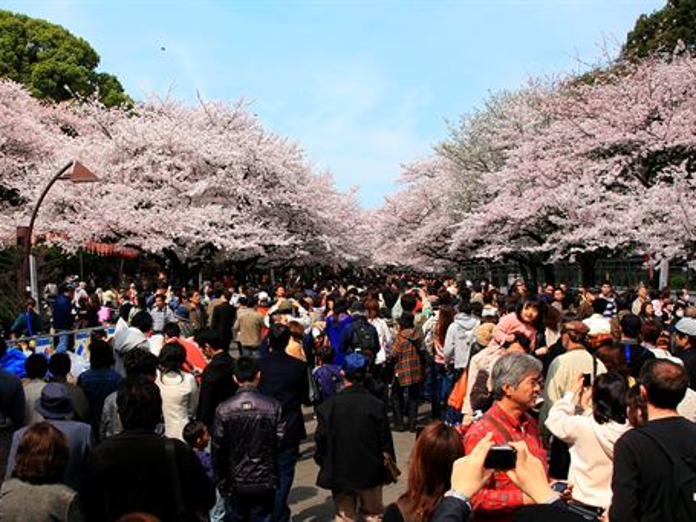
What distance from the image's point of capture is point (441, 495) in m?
3.18

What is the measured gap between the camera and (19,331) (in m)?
16.4

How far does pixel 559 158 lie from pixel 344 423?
24.2 m

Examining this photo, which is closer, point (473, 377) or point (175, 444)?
point (175, 444)

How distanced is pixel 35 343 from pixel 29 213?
20.7 metres

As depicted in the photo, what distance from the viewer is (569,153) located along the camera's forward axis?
28.4m

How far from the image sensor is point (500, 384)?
4.07 metres

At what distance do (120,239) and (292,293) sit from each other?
537 inches

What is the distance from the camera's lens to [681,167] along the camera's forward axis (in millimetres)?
22782

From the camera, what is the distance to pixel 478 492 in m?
3.18

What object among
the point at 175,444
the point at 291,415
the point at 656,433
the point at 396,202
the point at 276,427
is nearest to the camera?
the point at 656,433

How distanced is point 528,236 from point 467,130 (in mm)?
6685

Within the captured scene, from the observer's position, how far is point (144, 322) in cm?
914

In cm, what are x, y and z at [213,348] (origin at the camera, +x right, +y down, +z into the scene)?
(-120, 78, 747)

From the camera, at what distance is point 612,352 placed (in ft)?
20.2

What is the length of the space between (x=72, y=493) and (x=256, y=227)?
26.5m

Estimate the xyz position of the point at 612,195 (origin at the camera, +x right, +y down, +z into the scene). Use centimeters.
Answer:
(792, -197, 2520)

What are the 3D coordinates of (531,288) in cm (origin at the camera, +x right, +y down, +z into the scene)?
(568, 85, 2603)

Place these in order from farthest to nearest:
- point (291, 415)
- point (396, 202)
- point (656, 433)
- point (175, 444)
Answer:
1. point (396, 202)
2. point (291, 415)
3. point (175, 444)
4. point (656, 433)

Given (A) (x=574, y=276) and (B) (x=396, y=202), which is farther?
(B) (x=396, y=202)

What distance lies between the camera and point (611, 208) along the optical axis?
25.3 metres

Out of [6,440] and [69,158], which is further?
[69,158]

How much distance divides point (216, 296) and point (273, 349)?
8.62 m
